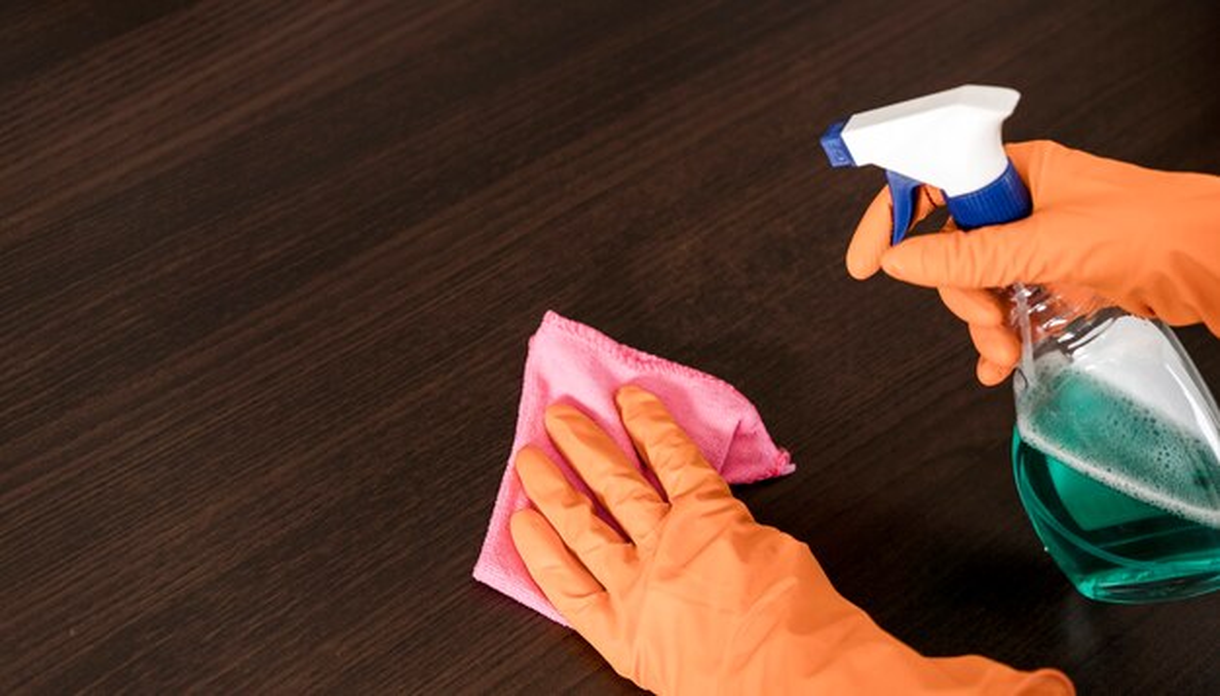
<question>How far does the camera sit from the bottle neck at 1061,316?
a: 79in
b: 39in
c: 164in</question>
<answer>b: 39in</answer>
<question>The pink cleaning cloth at 591,390 is it farther from camera than the blue nozzle at 992,201?
a: No
b: Yes</question>
<answer>b: Yes</answer>
<question>How much distance separates the camera from the spot at pixel 100,217?
a: 385in
b: 186in
c: 90in
d: 43in</question>
<answer>d: 43in</answer>
<question>Depth reading at the spot at pixel 289,262?
a: 63in
b: 43in
c: 29in</question>
<answer>b: 43in</answer>
<question>The spot at pixel 1059,92: how much farther than the spot at pixel 248,599?
a: 4in
b: 1in
c: 2in
d: 7in</question>
<answer>d: 7in</answer>
<question>Any idea how far the pink cleaning cloth at 591,390 is from the blue nozzle at 992,201?
a: 24in
b: 15in
c: 6in
d: 10in</question>
<answer>d: 10in</answer>
